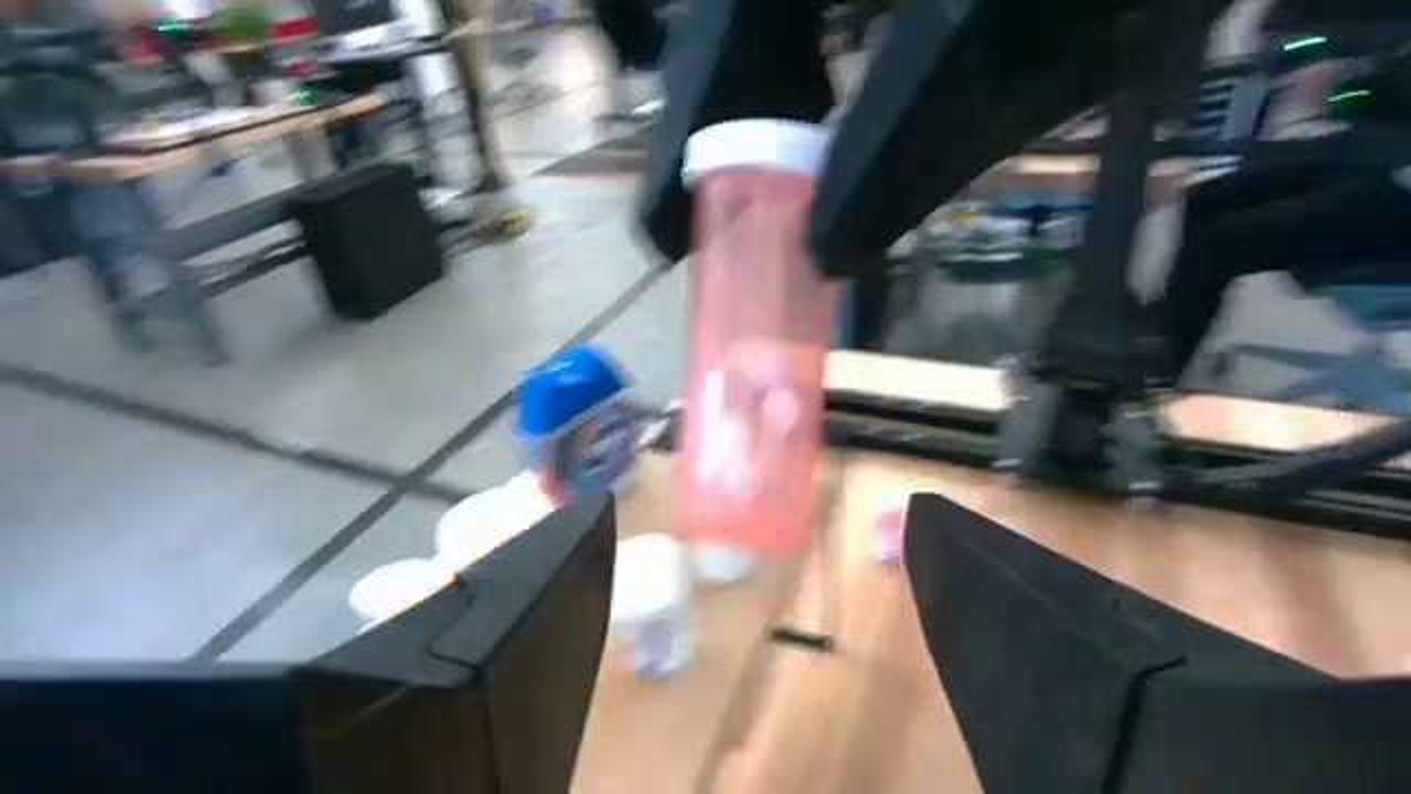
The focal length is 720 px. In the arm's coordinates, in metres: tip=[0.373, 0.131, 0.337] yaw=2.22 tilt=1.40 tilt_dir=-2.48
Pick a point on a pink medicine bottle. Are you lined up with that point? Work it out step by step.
Pink medicine bottle: at (750, 420)
Where the gripper would land if it went straight down: below the image
Offset right in the image ≈ -0.002 m
Offset up in the image ≈ 0.029 m
Image right, in the arm's axes = (cos(yaw), sin(yaw)) = (cos(2.22), sin(2.22)) = (-0.605, 0.797)
Image up, in the arm's axes = (-sin(yaw), cos(yaw)) = (-0.797, -0.605)
Move = offset right × image right + offset up × image up = -0.002 × (-0.605, 0.797) + 0.029 × (-0.797, -0.605) = (-0.022, -0.019) m
Goal = tip + move = (0.373, 0.131) + (-0.022, -0.019) = (0.351, 0.112) m
Length of the move = √((-0.022)² + (-0.019)²) = 0.029 m
Lined up (within 0.02 m)? 0.029 ≥ 0.02, so no
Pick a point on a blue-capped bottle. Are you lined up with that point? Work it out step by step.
Blue-capped bottle: at (572, 415)
Where the gripper would land if it went straight down: below the image
Offset right in the image ≈ -0.099 m
Offset up in the image ≈ 0.255 m
Image right, in the arm's axes = (cos(yaw), sin(yaw)) = (cos(2.22), sin(2.22)) = (-0.605, 0.797)
Image up, in the arm's axes = (-sin(yaw), cos(yaw)) = (-0.797, -0.605)
Move = offset right × image right + offset up × image up = -0.099 × (-0.605, 0.797) + 0.255 × (-0.797, -0.605) = (-0.143, -0.233) m
Goal = tip + move = (0.373, 0.131) + (-0.143, -0.233) = (0.230, -0.102) m
Length of the move = √((-0.143)² + (-0.233)²) = 0.273 m
Lined up (within 0.02 m)? 0.273 ≥ 0.02, so no
